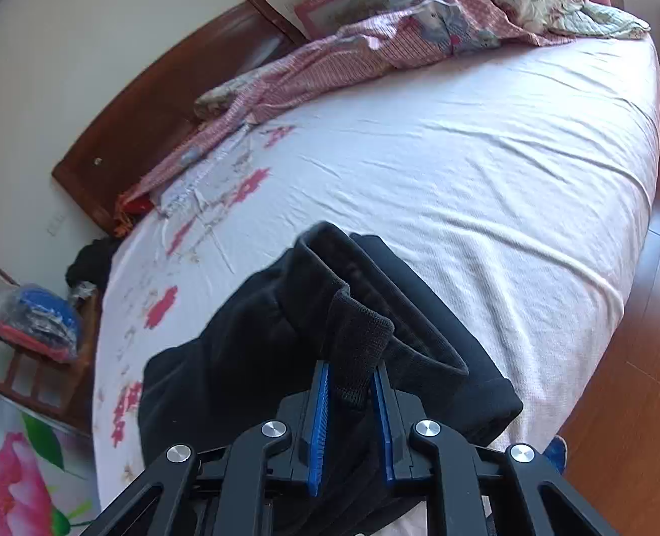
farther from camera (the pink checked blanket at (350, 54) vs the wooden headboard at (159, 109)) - The wooden headboard.
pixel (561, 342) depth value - 6.7 inches.
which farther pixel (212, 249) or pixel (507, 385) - Pixel (212, 249).
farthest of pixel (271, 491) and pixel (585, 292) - Pixel (585, 292).
